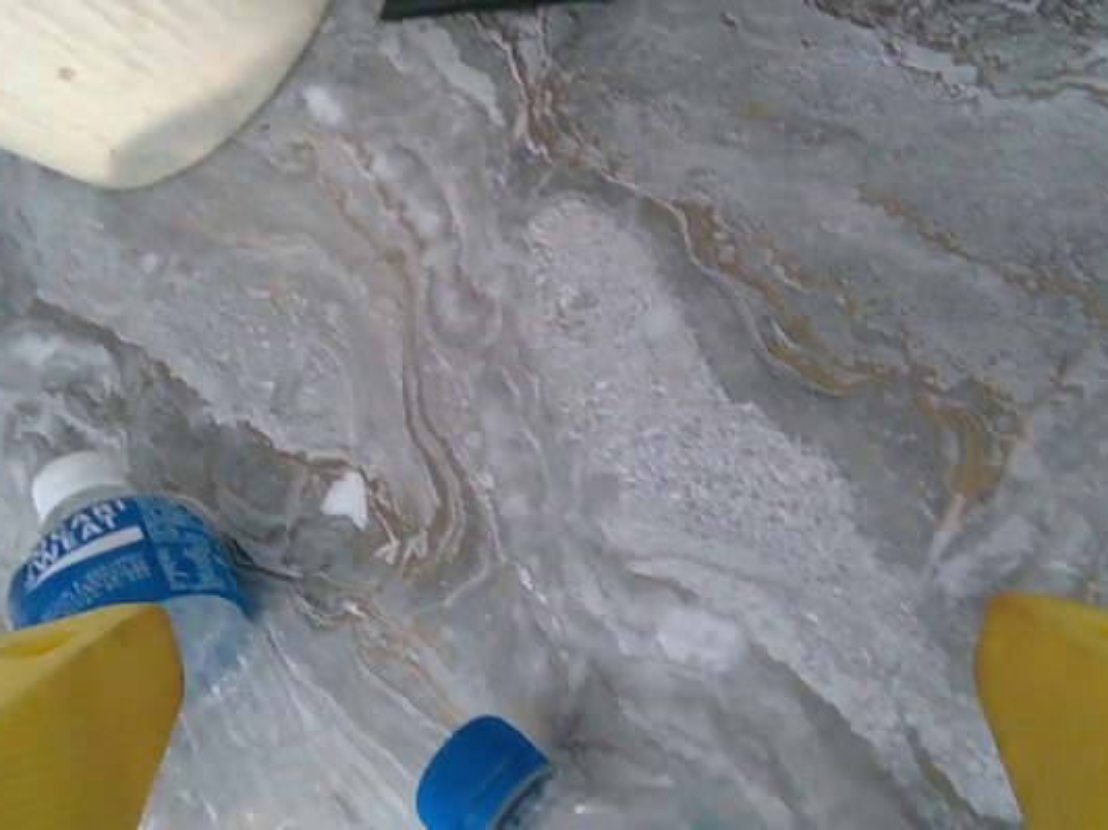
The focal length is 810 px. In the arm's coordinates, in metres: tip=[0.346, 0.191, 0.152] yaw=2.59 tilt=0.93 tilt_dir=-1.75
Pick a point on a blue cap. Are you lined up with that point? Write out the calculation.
Blue cap: pixel (488, 762)
Spot straight below the gripper: (810, 654)
Gap right in the image ≈ -0.071 m
Gap up in the image ≈ -0.022 m
Image right, in the arm's axes = (cos(yaw), sin(yaw)) = (cos(2.59), sin(2.59)) = (-0.852, 0.524)
Image up, in the arm's axes = (-sin(yaw), cos(yaw)) = (-0.524, -0.852)
Move = gap right × image right + gap up × image up = -0.071 × (-0.852, 0.524) + (-0.022) × (-0.524, -0.852) = (0.072, -0.018) m
Goal = tip + move = (0.346, 0.191) + (0.072, -0.018) = (0.418, 0.173) m
Length of the move = √(0.072² + (-0.018)²) = 0.074 m
Lined up (within 0.02 m)? 0.074 ≥ 0.02, so no
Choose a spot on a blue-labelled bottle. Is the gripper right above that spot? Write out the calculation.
Blue-labelled bottle: pixel (119, 544)
Spot straight below the gripper: (810, 654)
Gap right in the image ≈ -0.201 m
Gap up in the image ≈ 0.036 m
Image right, in the arm's axes = (cos(yaw), sin(yaw)) = (cos(2.59), sin(2.59)) = (-0.852, 0.524)
Image up, in the arm's axes = (-sin(yaw), cos(yaw)) = (-0.524, -0.852)
Move = gap right × image right + gap up × image up = -0.201 × (-0.852, 0.524) + 0.036 × (-0.524, -0.852) = (0.152, -0.136) m
Goal = tip + move = (0.346, 0.191) + (0.152, -0.136) = (0.498, 0.055) m
Length of the move = √(0.152² + (-0.136)²) = 0.204 m
Lined up (within 0.02 m)? 0.204 ≥ 0.02, so no
